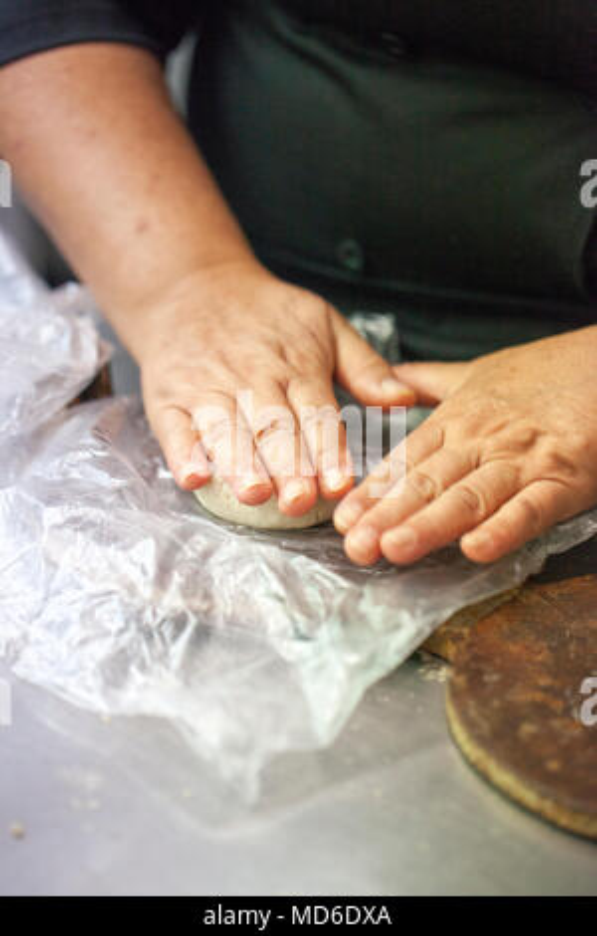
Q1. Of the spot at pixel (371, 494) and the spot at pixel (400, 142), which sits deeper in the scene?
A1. the spot at pixel (400, 142)

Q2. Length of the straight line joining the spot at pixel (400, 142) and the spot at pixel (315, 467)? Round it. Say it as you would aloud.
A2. ten inches

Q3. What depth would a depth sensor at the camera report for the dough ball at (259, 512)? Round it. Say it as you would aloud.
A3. thirty-two inches

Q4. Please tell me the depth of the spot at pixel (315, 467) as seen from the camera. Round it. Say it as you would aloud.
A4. thirty-two inches

